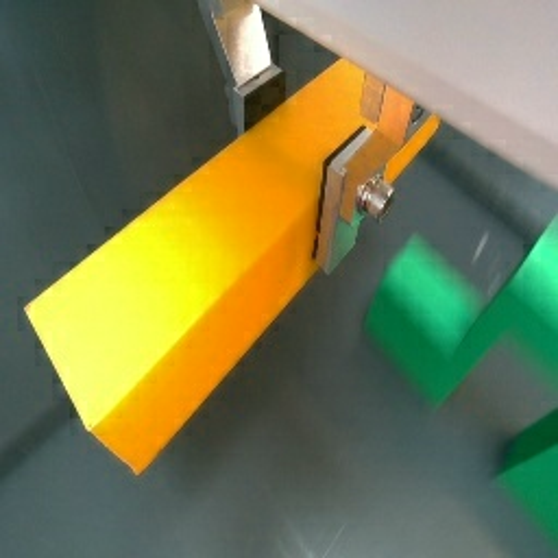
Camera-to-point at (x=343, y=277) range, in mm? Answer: around 258 mm
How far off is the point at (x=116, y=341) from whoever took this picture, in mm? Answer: around 101 mm
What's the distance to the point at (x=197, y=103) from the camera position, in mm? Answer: around 227 mm
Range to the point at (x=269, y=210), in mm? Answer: around 125 mm
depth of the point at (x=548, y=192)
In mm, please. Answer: around 274 mm
